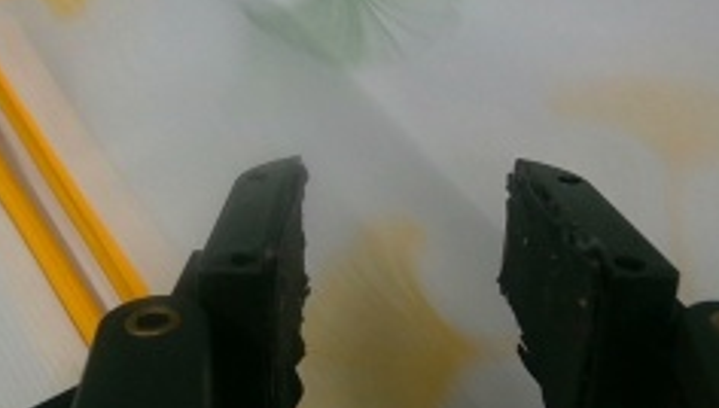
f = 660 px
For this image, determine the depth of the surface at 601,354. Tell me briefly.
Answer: I'd say 0.073 meters.
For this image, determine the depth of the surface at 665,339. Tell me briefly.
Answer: I'd say 0.072 meters.
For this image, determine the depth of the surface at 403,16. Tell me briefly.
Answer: I'd say 0.170 meters.
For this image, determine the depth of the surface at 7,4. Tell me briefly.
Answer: I'd say 0.174 meters.
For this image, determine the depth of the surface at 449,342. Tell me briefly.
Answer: I'd say 0.131 meters.
